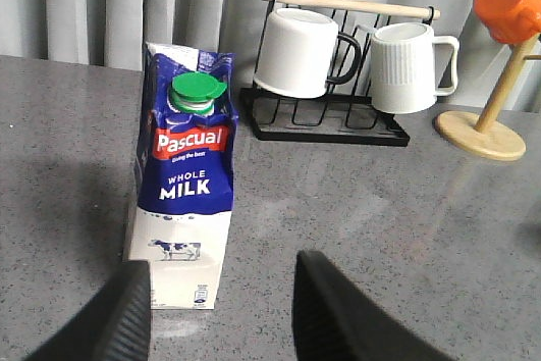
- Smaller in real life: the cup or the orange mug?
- The orange mug.
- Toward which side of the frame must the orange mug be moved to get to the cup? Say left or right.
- Left.
